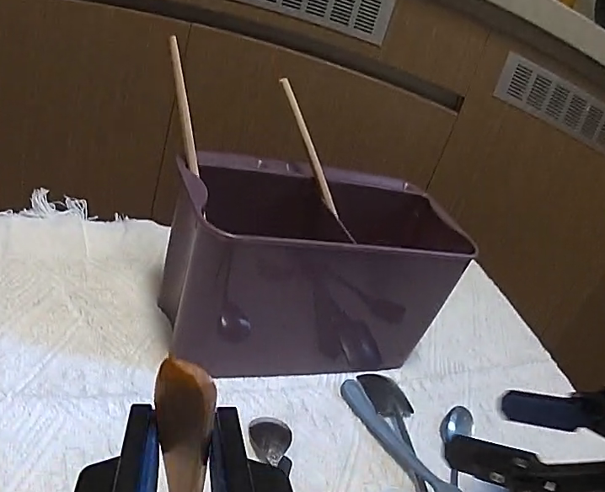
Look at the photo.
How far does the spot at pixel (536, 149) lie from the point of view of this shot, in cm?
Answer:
80.4
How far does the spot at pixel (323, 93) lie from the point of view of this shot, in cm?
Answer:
80.0
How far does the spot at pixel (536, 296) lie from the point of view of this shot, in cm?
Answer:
93.8
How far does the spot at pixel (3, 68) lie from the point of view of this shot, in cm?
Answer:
80.6
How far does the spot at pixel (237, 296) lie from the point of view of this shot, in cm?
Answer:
27.0
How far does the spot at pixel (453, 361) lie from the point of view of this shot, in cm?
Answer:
40.4
